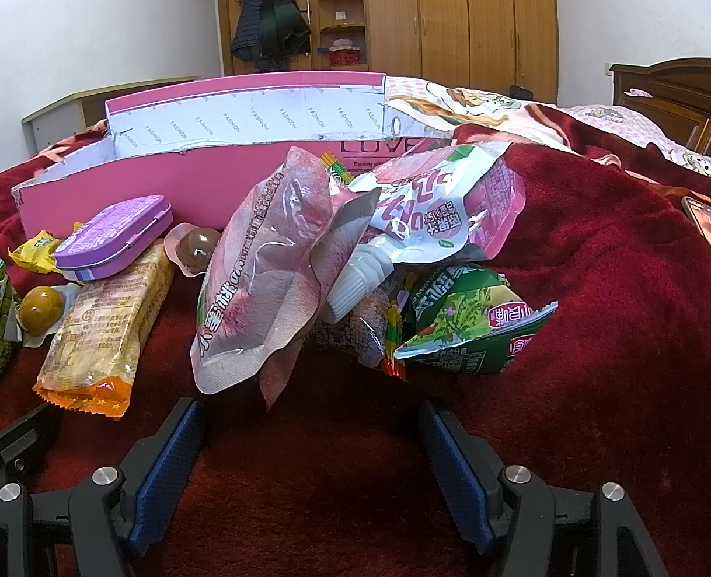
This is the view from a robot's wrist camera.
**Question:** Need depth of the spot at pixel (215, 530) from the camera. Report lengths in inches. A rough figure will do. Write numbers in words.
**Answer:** three inches

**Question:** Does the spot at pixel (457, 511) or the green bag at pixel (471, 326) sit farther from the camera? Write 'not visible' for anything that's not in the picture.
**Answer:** the green bag at pixel (471, 326)

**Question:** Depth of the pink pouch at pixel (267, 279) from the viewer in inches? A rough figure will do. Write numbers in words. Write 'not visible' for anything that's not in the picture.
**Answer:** three inches

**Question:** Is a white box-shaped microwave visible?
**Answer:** no

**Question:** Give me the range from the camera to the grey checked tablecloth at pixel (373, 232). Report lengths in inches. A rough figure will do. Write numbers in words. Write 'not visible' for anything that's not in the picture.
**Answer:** not visible

